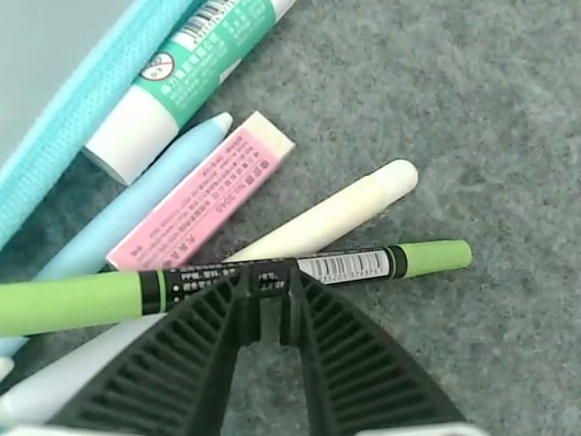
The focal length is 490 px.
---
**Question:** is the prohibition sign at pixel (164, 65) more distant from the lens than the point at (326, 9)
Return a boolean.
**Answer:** False

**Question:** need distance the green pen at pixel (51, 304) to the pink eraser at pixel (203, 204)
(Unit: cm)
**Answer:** Close to 4.5 cm.

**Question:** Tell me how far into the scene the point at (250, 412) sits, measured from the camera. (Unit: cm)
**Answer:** I'd estimate 14.4 cm.

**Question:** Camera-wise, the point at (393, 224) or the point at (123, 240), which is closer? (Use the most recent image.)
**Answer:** The point at (123, 240) is the nearer one.

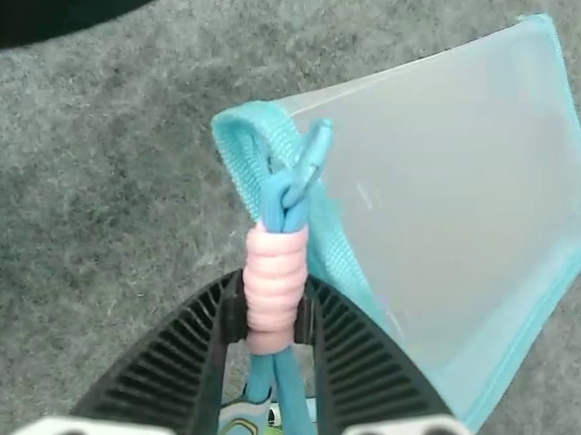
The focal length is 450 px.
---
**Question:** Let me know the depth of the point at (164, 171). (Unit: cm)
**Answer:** Maybe 22.8 cm.

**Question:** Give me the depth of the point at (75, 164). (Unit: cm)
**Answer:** Depth: 22.2 cm.

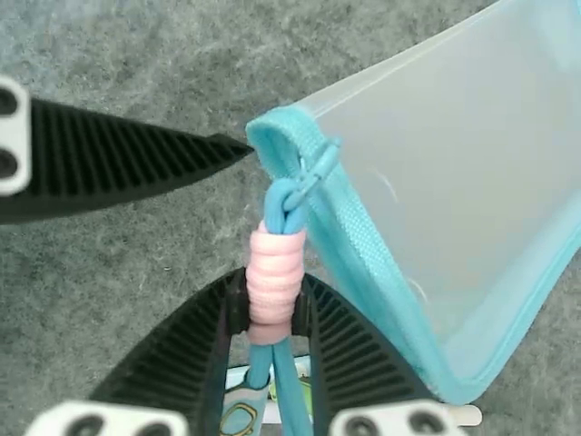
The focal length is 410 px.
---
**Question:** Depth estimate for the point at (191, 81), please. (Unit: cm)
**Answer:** Estimated at 22.0 cm.

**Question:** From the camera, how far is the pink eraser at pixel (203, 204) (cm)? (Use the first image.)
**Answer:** 13.9 cm, roughly.

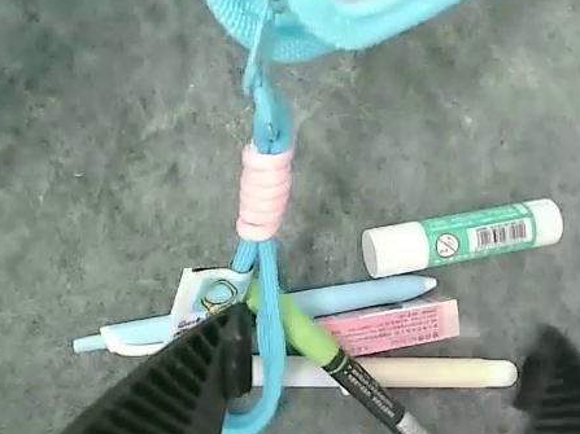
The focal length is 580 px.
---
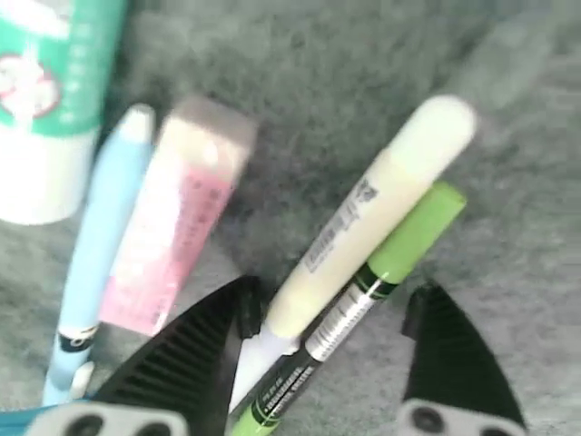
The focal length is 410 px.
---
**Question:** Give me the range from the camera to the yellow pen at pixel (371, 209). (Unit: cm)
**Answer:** Estimated at 9.4 cm.

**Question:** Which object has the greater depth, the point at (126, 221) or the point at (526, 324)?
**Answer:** Farther: the point at (526, 324)

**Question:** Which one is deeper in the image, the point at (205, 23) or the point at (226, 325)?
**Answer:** Looks like the point at (226, 325).

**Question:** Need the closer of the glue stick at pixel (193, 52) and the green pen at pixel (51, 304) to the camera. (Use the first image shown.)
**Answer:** The green pen, by the look of it.

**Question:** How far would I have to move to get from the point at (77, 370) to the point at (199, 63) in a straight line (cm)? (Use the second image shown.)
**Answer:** approx 16.1 cm

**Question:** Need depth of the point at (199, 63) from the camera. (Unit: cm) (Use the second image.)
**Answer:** It's about 23.3 cm away.

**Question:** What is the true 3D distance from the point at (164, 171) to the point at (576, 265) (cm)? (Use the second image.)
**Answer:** Somewhere around 23.8 cm.

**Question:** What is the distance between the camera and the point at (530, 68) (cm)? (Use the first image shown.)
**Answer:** Its depth is about 18.2 cm.

